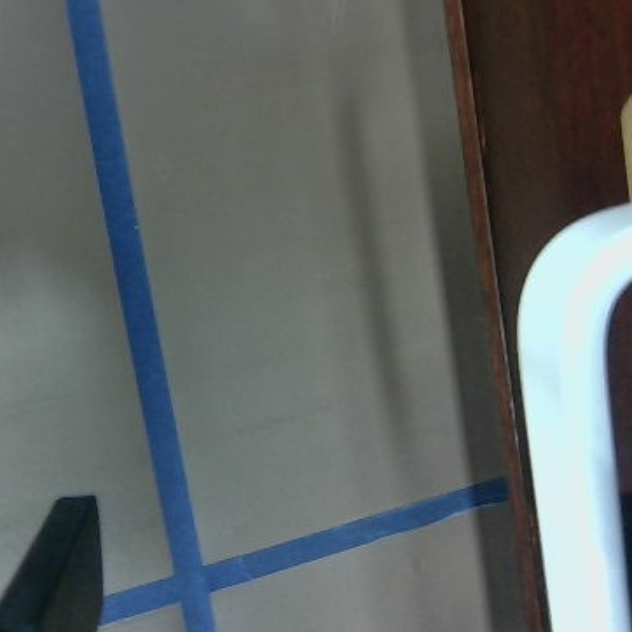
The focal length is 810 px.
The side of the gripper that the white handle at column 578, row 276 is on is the right.
